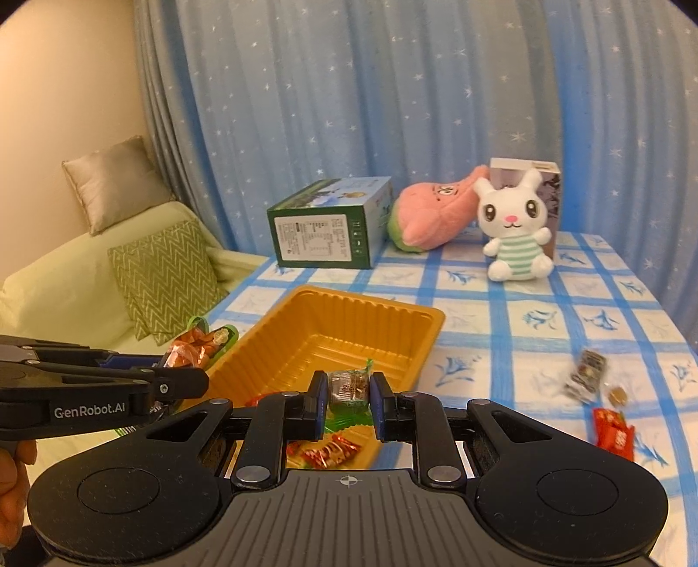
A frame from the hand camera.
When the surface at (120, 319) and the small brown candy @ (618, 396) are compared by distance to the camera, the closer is the small brown candy @ (618, 396).
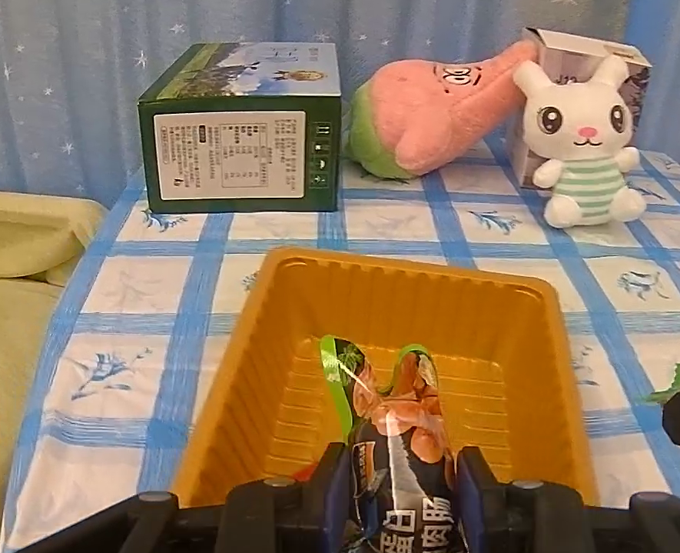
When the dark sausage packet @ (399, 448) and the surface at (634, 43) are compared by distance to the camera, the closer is the dark sausage packet @ (399, 448).
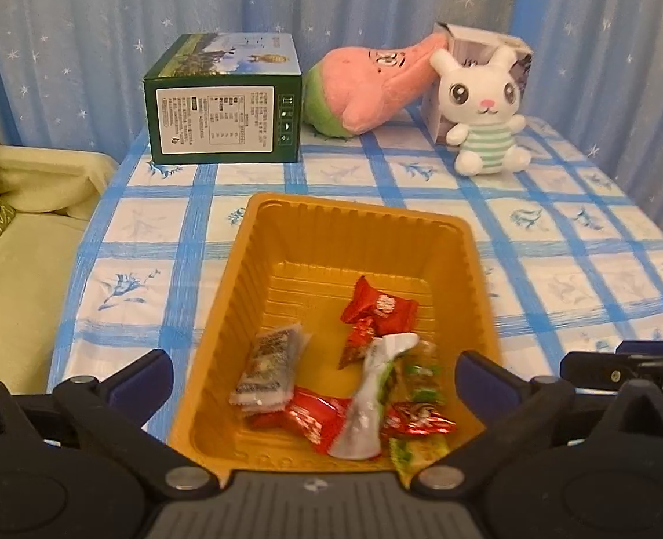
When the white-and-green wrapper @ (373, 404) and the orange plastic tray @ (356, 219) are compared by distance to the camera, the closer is the white-and-green wrapper.
